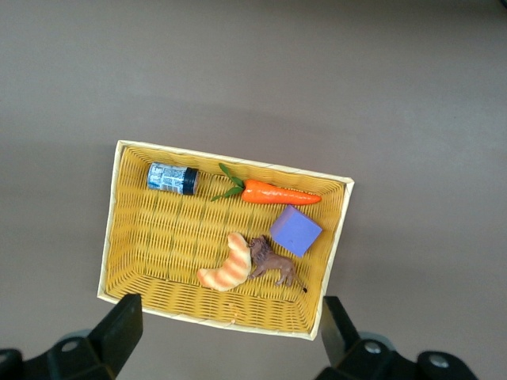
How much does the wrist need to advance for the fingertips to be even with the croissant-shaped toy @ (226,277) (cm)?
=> Around 36.9 centimetres.
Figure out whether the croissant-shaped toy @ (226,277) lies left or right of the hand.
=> Left.
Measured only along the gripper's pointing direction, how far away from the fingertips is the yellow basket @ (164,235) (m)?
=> Around 0.405 metres.
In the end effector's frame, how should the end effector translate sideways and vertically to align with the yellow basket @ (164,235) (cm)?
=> Left: 15.6 centimetres; down: 7.0 centimetres.
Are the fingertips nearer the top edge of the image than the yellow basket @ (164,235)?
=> No.
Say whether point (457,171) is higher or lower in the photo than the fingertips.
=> Higher.
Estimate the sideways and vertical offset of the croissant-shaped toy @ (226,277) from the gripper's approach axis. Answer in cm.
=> Left: 3.8 centimetres; down: 13.8 centimetres.
